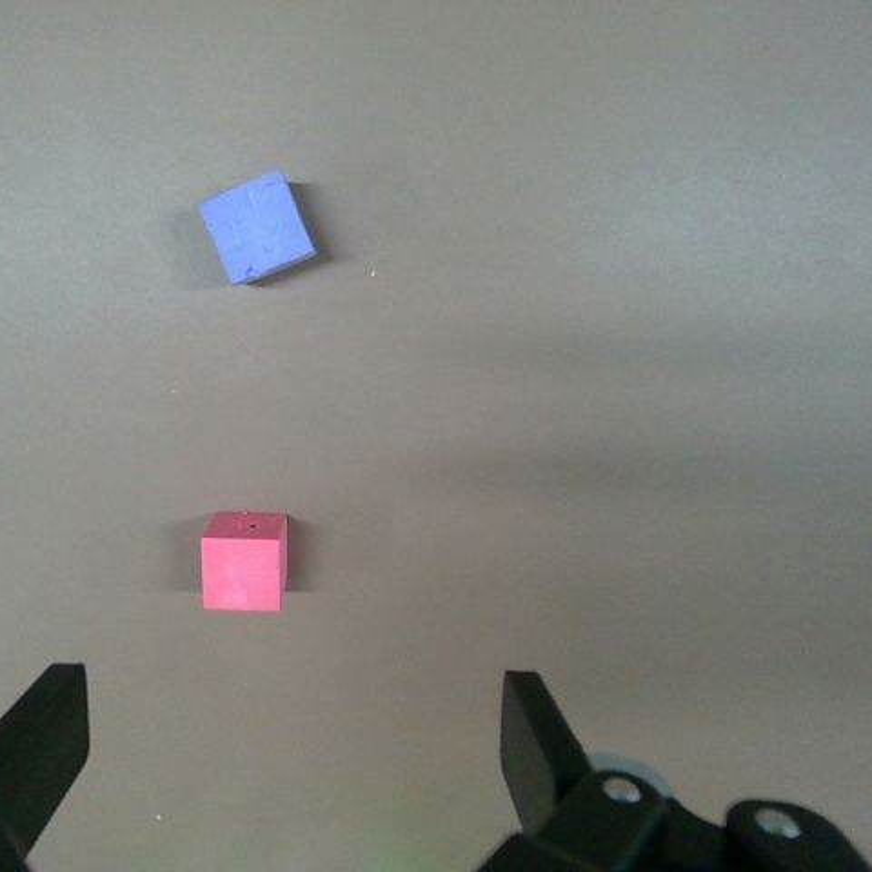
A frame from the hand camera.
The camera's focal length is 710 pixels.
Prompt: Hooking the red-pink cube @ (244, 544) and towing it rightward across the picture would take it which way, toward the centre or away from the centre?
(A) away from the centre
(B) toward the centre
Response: B

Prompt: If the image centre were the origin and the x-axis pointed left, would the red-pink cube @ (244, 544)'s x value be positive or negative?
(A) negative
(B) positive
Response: B

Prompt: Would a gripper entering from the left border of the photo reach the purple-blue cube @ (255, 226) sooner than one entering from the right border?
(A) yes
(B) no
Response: A

